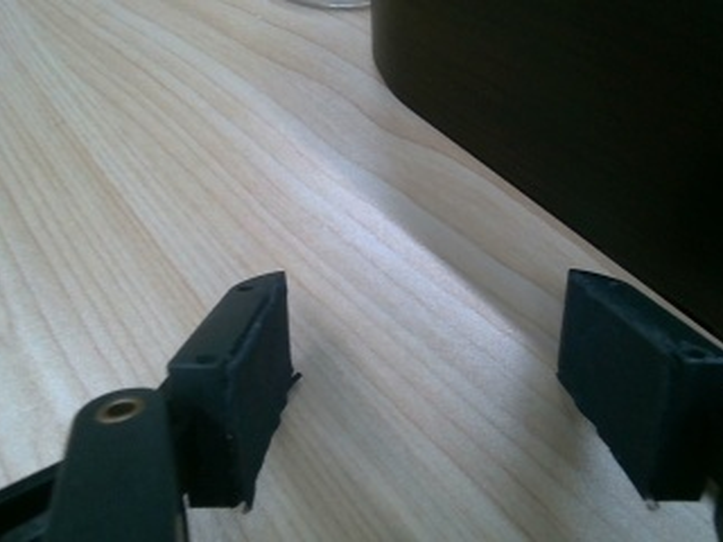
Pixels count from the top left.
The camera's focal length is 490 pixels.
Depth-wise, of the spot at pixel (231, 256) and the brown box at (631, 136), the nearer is the brown box at (631, 136).
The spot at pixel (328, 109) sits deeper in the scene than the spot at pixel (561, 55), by 54 millimetres.
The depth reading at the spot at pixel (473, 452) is 97 millimetres.
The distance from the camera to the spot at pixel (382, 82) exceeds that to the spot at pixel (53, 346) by 42 millimetres.
